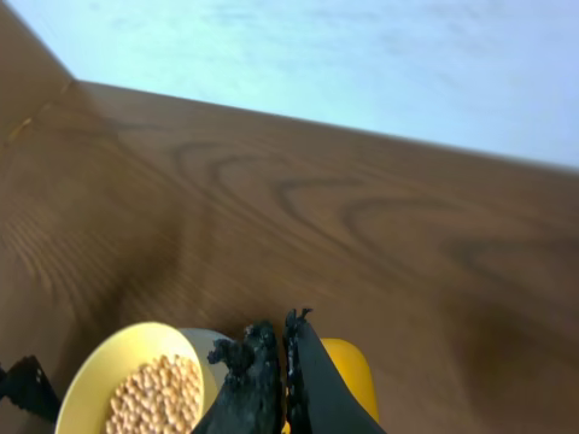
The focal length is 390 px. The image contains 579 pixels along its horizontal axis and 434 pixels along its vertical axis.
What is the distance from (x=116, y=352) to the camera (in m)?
0.299

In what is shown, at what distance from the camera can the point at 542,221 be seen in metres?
0.322

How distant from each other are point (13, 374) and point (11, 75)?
73.6 centimetres

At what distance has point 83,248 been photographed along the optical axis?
50.9cm

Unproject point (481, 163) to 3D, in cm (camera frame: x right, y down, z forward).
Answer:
(17.9, -5.0, 37.3)

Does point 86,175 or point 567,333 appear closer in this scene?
point 567,333

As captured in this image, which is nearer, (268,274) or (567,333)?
(567,333)

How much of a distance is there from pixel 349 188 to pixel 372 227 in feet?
0.181

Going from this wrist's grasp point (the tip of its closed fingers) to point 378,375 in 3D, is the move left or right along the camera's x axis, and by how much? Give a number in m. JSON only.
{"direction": "right", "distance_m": 0.071}

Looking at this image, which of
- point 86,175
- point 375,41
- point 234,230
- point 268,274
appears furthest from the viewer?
point 86,175

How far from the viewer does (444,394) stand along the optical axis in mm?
276

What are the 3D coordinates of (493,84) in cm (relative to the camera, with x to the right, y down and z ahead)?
(16.2, -10.5, 31.7)

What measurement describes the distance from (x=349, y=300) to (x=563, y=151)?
0.216 metres

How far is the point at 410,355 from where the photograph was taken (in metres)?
0.298

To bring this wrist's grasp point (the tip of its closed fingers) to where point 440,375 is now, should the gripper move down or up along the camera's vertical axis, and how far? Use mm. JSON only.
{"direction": "down", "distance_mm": 78}

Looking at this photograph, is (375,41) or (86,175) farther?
(86,175)

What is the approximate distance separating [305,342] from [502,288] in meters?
0.275

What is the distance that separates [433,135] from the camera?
15.71 inches

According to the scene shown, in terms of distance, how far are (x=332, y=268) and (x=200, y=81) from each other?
0.361 m

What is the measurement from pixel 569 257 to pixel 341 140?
24.5 cm

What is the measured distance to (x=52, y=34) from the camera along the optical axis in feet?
2.417

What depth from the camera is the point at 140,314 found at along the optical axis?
1.348 feet

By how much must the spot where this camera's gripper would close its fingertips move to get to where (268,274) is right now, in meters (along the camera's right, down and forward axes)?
(-0.016, 0.022, 0.289)

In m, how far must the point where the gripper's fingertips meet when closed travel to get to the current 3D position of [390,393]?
0.228

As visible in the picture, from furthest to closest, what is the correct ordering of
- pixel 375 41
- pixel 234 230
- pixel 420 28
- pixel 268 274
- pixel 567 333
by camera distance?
pixel 234 230 → pixel 268 274 → pixel 375 41 → pixel 420 28 → pixel 567 333

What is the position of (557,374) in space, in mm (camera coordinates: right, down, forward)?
(173, 102, 261)

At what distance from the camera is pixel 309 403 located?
0.062 metres
